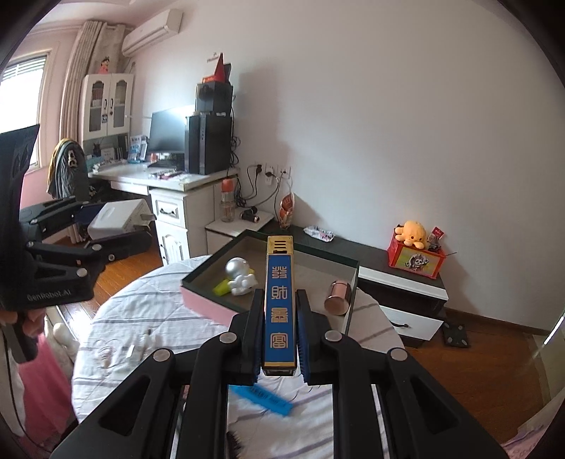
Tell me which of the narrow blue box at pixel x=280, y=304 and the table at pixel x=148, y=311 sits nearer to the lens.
The narrow blue box.
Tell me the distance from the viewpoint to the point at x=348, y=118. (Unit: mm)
About 1080 mm.
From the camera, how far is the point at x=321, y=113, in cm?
About 112.1 cm.
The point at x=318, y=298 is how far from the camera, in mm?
About 417 mm.
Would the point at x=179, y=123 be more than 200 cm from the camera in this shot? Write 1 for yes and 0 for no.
0
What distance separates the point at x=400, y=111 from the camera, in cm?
About 94.3 cm.
